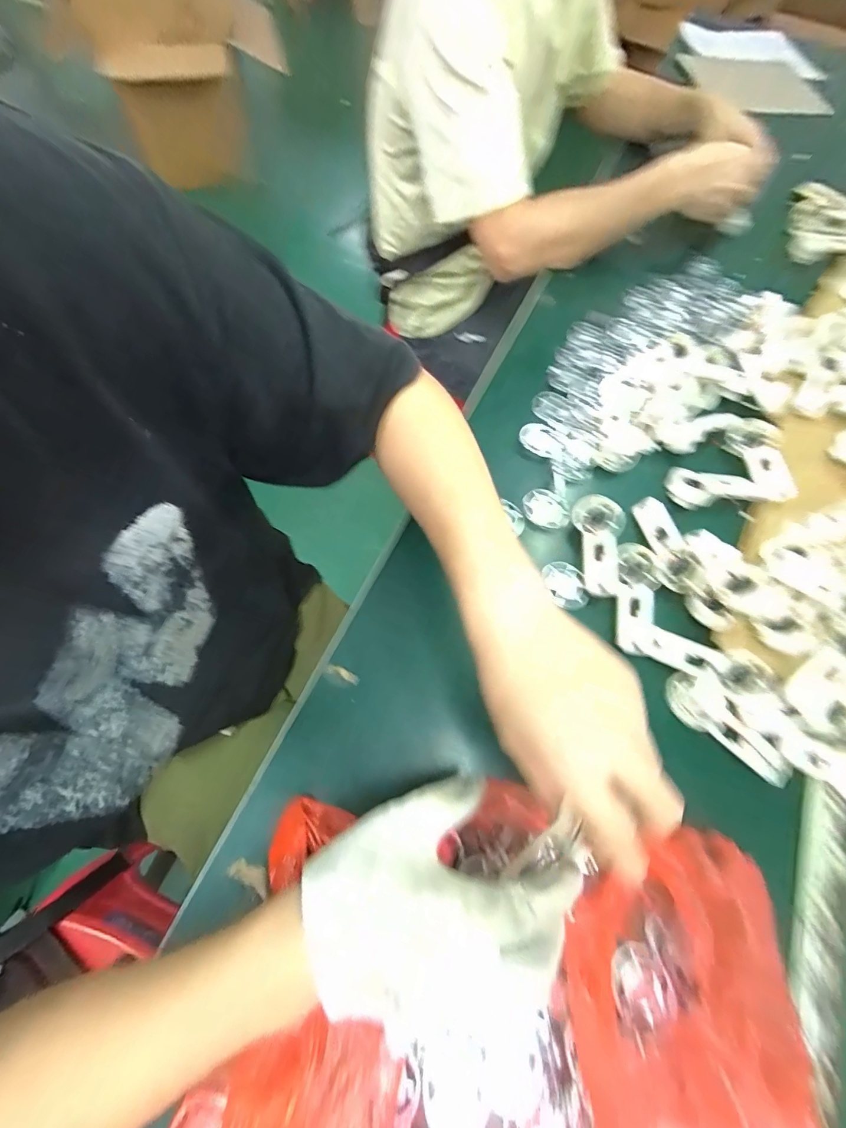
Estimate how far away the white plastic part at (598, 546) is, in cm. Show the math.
Opposite edges: (600, 495), (590, 595)
True size: about 9.2 cm
Size in pixels = sqrt((600 - 590)^2 + (595 - 495)^2) = 100 px
Focal length: about 430 px
Distance from the camera = focal length * true size / size in pixels = 430 * 9.2 / 100 = 39.6 cm
